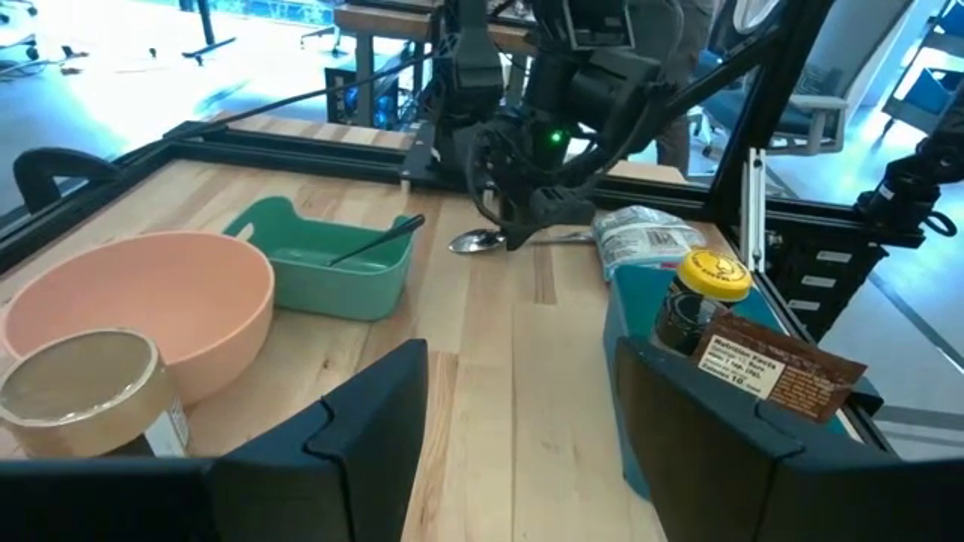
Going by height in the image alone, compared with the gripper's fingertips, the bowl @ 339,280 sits higher.
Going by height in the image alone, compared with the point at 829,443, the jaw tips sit higher.
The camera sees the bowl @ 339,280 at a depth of 38.6cm.
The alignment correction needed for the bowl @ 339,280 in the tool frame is 12.6cm to the left and 8.0cm down.
